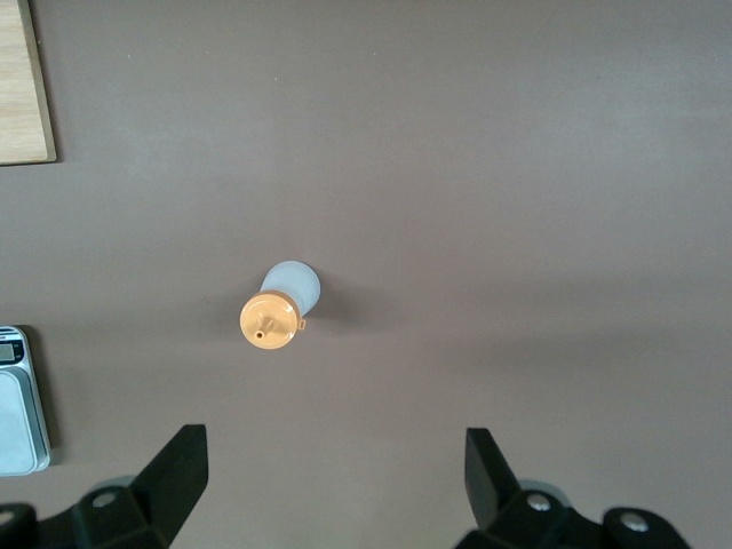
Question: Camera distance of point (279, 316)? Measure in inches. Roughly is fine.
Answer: About 16 in.

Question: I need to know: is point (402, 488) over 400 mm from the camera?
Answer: Yes.

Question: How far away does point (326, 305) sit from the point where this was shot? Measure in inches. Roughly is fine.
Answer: About 22 in.

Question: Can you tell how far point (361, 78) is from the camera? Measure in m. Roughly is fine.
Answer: About 0.52 m.

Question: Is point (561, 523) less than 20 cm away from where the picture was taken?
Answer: Yes.

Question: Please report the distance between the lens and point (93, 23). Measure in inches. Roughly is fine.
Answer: About 20 in.

